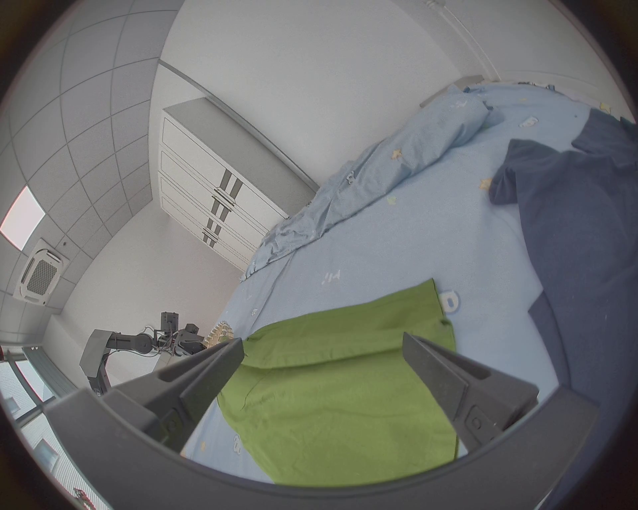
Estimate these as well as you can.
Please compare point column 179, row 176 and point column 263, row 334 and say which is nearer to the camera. point column 263, row 334
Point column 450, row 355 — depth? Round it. ~6 cm
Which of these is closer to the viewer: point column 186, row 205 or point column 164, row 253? point column 186, row 205
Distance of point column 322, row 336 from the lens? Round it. ~25 cm
